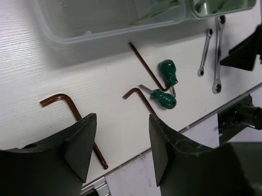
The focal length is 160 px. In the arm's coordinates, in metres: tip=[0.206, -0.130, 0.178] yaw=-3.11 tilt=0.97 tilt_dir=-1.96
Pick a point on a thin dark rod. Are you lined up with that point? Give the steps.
Thin dark rod: at (147, 67)
Going straight down, the gripper lands at: (78, 105)
Error right in the image: about 0.147 m
Error up in the image: about 0.079 m
Image right, in the arm's axes = (cos(yaw), sin(yaw)) = (cos(-3.11), sin(-3.11)) = (-1.000, -0.032)
Image up, in the arm's axes = (-sin(yaw), cos(yaw)) = (0.032, -1.000)
Move = error right * image right + error up * image up = 0.147 * (-1.000, -0.032) + 0.079 * (0.032, -1.000) = (-0.144, -0.084) m
Target = tip + move = (0.206, -0.130) + (-0.144, -0.084) = (0.062, -0.214) m
Length of the move = sqrt((-0.144)^2 + (-0.084)^2) = 0.167 m
Lined up (within 0.02 m)? 0.167 >= 0.02, so no
